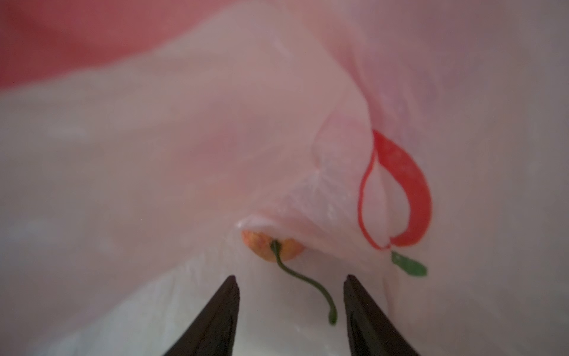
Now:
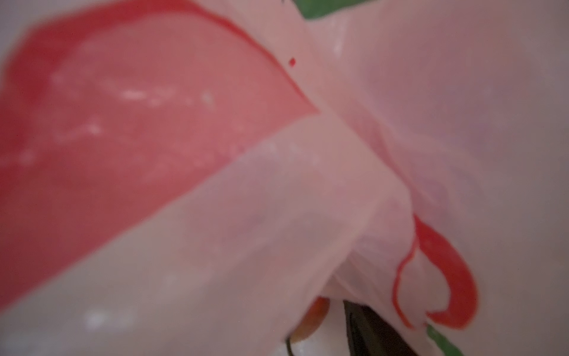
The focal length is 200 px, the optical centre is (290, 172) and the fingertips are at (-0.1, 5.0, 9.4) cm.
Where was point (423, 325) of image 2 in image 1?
[387, 248]
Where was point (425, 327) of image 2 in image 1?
[390, 253]
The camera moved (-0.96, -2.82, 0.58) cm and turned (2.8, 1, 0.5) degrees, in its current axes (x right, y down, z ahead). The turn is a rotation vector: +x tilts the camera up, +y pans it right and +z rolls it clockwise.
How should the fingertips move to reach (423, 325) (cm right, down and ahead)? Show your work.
Same point in image 1: (387, 248)
Lens distortion: small
Corrected for the turn = (387, 248) rotated by (-2.8, -1, -0.5) degrees = (385, 258)
Disparity in y = 258 - 325 = -67 px
Pixels from centre = 258 - 172 = 86 px
Depth = (focal length * move down - pixels from centre * move ahead) / disparity = (200 * (-2.82) - 86 * 0.58) / (-67) = (-564 - 49.88) / (-67) = -613.88 / (-67) = 9.2 cm
Right of the camera: about 6.1 cm
Down from the camera: about 6.6 cm
From the fingertips = (right, down, depth) - fingertips = (6.1, 6.6, 9.2) - (-0.1, 5.0, 9.4) = (6.2, 1.6, -0.2) cm
Between the fingers? no
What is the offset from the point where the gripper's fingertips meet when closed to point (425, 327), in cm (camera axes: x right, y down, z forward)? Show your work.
Same point in image 1: (390, 253)
Lens distortion: small
Corrected for the turn = (390, 253) rotated by (-2.8, -1, -0.5) degrees = (388, 263)
Disparity in y = 263 - 327 = -64 px
Pixels from centre = 263 - 172 = 91 px
Depth = (focal length * move down - pixels from centre * move ahead) / disparity = (200 * (-2.82) - 91 * 0.58) / (-64) = (-564 - 52.78) / (-64) = -616.78 / (-64) = 9.6 cm
Right of the camera: about 6.5 cm
Down from the camera: about 7.0 cm
From the fingertips = (right, down, depth) - fingertips = (6.5, 7.0, 9.6) - (-0.1, 5.0, 9.4) = (6.6, 2.0, 0.2) cm
Between the fingers? no
